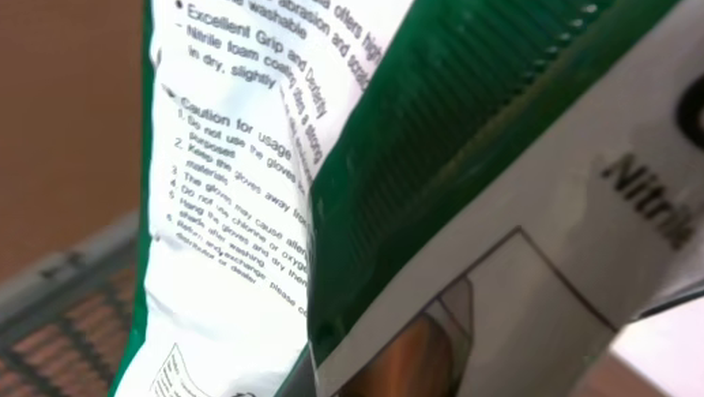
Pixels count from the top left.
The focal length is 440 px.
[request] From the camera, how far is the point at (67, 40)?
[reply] 601 millimetres.
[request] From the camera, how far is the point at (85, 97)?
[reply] 627 millimetres.
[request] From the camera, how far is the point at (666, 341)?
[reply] 587 millimetres.
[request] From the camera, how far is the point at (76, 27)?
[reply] 604 millimetres.
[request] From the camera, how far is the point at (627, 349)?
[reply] 636 millimetres.
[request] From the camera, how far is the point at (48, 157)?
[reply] 614 millimetres.
